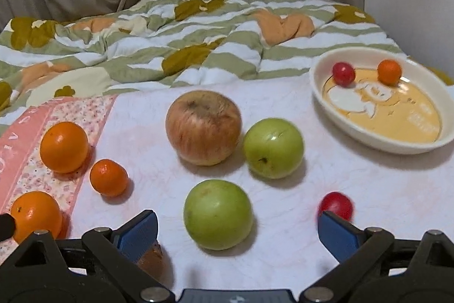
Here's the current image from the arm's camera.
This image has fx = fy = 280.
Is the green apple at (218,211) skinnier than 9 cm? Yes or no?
yes

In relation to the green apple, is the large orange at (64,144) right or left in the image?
left

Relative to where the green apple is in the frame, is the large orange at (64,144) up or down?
up

